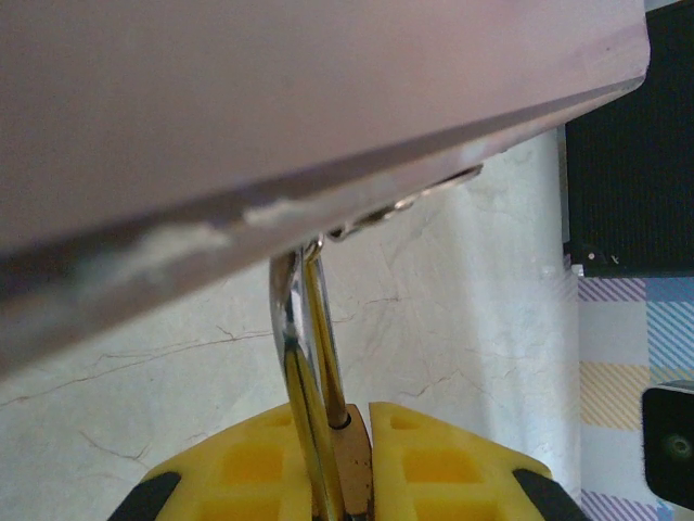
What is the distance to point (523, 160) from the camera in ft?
1.294

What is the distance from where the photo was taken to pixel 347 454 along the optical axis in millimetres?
72

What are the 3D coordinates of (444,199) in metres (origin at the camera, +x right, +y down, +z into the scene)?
(0.061, -0.037, 0.254)

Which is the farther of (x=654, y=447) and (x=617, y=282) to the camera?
(x=617, y=282)

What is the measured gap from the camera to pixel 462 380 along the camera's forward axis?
262 millimetres

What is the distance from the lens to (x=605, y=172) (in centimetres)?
48.9

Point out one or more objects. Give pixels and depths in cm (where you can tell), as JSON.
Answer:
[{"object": "black case", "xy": [629, 152], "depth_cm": 47.4}, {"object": "shackle", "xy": [306, 347]}]

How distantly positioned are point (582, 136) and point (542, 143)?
0.286ft

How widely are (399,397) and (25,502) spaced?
150mm

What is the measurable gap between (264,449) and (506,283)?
30.6 centimetres

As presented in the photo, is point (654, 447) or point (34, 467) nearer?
point (34, 467)

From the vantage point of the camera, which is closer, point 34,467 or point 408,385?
point 34,467

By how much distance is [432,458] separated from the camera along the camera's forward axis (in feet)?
0.227

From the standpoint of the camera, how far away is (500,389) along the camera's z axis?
0.316 meters

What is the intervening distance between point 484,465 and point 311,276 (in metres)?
0.039

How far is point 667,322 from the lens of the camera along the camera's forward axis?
0.560m

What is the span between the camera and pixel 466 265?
275 mm

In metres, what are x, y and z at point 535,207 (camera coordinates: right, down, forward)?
(0.194, -0.054, 0.422)
